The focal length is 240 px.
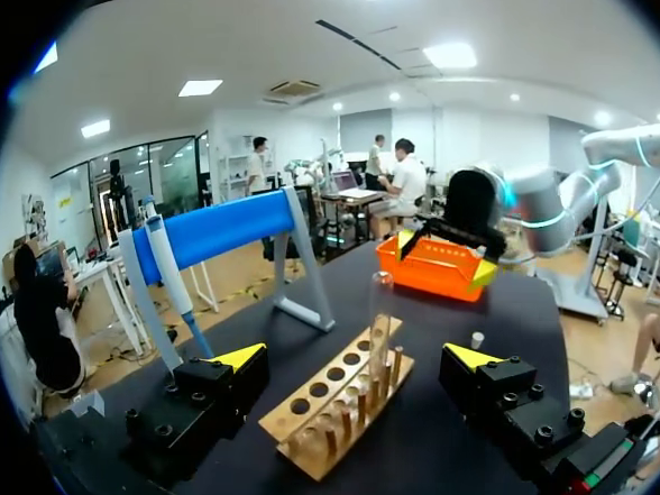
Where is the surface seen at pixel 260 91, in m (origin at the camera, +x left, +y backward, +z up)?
(1.305, -3.506, 2.809)

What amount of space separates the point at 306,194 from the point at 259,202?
4.163 ft

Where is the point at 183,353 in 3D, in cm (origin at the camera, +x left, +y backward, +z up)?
(30.5, -38.5, -20.6)

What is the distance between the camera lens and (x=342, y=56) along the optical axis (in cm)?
244.1

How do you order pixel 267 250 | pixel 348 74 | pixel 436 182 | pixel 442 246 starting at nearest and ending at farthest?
pixel 442 246 → pixel 267 250 → pixel 348 74 → pixel 436 182

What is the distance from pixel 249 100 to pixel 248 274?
3526 mm

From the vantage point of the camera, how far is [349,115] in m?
5.853

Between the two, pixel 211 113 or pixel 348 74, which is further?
pixel 211 113

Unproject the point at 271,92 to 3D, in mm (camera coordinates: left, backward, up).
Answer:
(1155, -3657, 2870)

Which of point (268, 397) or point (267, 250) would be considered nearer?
point (268, 397)

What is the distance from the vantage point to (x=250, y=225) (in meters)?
0.349

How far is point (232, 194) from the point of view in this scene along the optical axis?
14.256 feet

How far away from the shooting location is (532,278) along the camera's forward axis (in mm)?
541

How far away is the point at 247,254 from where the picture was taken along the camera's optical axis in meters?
3.178

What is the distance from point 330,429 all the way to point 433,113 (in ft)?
19.176

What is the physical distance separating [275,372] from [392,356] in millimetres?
197

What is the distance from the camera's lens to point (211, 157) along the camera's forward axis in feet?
13.835

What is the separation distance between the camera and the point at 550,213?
272mm

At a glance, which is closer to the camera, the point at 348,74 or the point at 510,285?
the point at 510,285

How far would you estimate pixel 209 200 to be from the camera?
5222 millimetres

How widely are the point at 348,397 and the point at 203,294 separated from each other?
236.0 cm

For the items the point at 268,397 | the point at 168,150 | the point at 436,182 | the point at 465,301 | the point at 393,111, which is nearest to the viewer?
the point at 268,397

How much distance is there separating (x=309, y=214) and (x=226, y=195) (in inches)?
135.12
